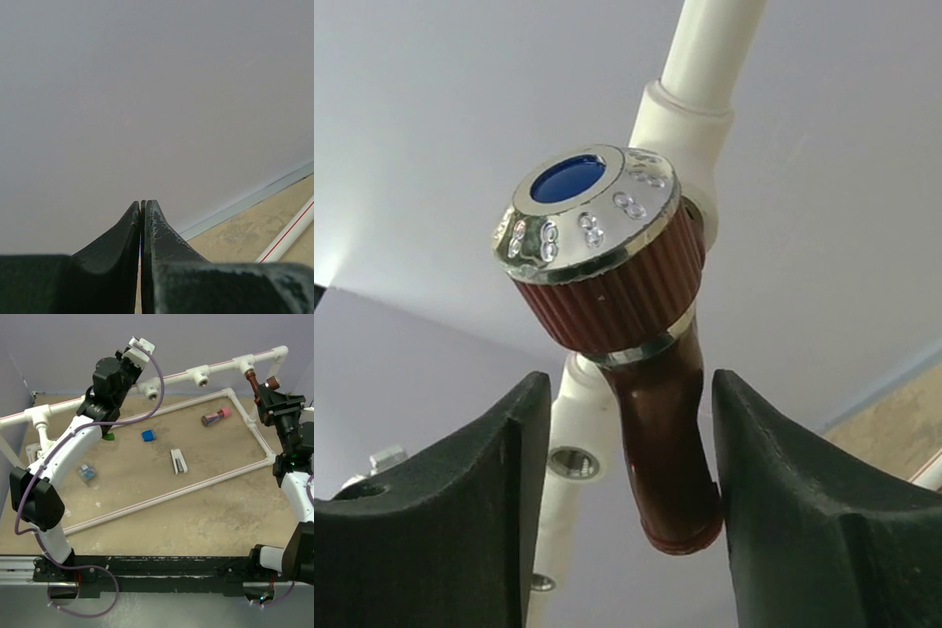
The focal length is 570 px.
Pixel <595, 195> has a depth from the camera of 11.5cm.
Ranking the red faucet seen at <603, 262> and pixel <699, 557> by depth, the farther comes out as pixel <699, 557>.
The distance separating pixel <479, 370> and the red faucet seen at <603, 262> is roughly 94.5cm.
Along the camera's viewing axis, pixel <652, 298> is 11.4cm out.
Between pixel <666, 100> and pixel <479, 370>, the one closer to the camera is pixel <666, 100>.
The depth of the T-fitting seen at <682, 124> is 19.0cm.
